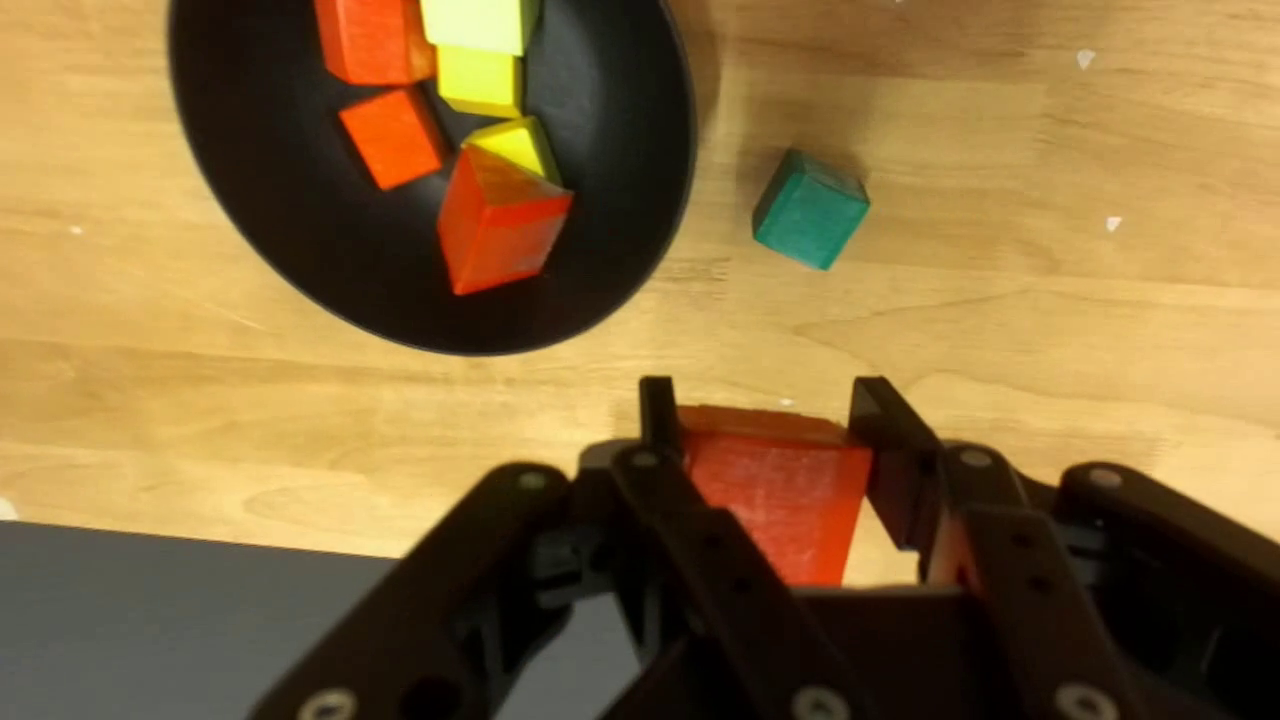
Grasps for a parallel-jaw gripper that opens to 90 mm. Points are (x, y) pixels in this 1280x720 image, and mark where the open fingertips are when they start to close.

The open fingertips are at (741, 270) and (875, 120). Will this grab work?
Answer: Yes

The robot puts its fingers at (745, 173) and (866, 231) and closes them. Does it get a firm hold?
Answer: Yes

